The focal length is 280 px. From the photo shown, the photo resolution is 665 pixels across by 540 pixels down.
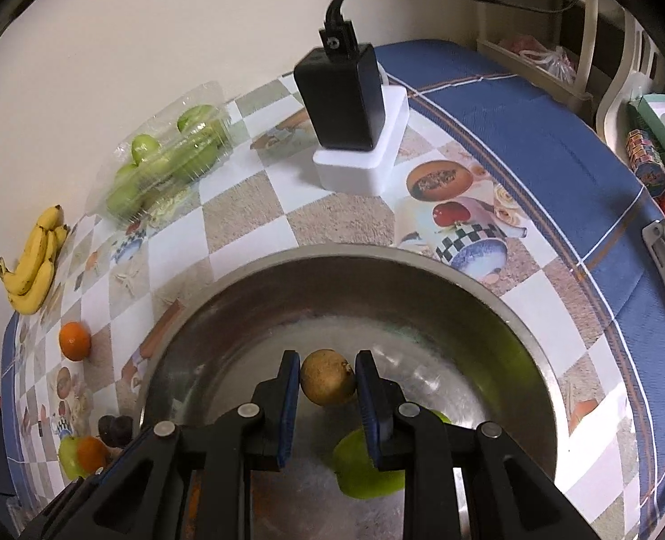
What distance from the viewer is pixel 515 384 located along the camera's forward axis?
0.336ft

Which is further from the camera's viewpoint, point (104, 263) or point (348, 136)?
point (104, 263)

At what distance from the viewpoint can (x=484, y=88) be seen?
232 millimetres

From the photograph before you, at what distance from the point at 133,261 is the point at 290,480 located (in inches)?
9.42

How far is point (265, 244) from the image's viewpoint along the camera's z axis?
191mm

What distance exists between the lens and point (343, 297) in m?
0.15

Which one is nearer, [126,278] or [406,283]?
[406,283]

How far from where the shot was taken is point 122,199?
218 millimetres

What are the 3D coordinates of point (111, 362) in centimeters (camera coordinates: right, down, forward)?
(-20.2, 8.1, 18.0)

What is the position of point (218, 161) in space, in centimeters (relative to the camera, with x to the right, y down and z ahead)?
(-11.3, -11.1, 24.5)

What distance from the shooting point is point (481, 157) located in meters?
0.19

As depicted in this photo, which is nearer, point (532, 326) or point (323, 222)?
point (532, 326)

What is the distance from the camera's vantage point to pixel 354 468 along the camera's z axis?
9.0 cm

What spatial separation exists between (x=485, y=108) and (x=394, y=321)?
0.24 m

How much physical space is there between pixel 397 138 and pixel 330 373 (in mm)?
179

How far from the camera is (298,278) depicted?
5.77 inches

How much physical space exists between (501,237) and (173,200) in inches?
11.50

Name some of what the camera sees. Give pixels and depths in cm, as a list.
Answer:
- green apple (362,471): 8.7 cm
- white block (356,172): 17.3 cm
- brownish-yellow round fruit (328,377): 11.1 cm
